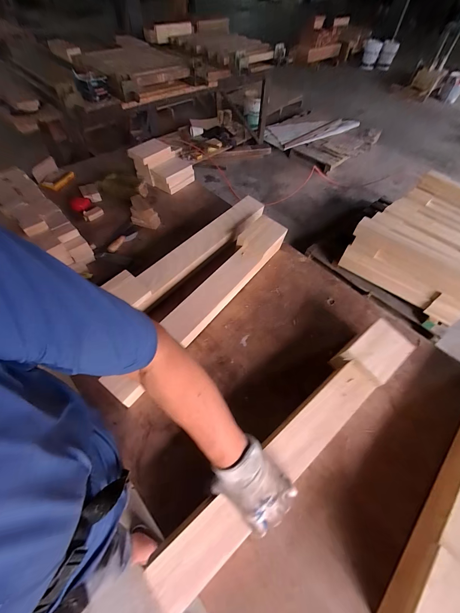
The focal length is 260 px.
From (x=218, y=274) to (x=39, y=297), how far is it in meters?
0.598

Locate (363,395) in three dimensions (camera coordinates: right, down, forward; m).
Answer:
(0.314, 0.209, 0.600)

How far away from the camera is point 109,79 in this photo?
1769mm

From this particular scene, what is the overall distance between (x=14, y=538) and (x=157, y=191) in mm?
1222

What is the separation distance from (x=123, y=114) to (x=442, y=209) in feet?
8.430

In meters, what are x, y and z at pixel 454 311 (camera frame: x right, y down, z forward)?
(1.349, 0.028, 1.538)

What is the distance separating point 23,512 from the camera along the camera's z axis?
220 mm

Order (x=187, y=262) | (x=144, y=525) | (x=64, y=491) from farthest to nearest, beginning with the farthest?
(x=144, y=525) > (x=187, y=262) > (x=64, y=491)

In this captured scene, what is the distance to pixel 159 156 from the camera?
1.145 meters

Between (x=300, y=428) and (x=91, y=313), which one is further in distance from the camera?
(x=300, y=428)

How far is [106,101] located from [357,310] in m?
2.126

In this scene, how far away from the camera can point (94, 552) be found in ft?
1.474

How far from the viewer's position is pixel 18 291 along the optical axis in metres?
0.188

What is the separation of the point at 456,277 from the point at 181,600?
1.829m

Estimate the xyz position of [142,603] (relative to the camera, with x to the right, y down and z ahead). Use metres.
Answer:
(-0.348, 1.188, 1.023)

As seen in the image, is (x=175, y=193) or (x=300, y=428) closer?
(x=300, y=428)

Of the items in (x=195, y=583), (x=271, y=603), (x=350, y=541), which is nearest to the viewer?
(x=195, y=583)

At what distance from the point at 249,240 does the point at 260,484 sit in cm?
68.1

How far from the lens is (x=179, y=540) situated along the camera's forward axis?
1.436 feet

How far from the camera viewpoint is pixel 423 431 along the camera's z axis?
0.647m

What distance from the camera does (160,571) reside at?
415 millimetres

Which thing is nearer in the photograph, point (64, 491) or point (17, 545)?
point (17, 545)

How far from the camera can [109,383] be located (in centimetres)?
59.3
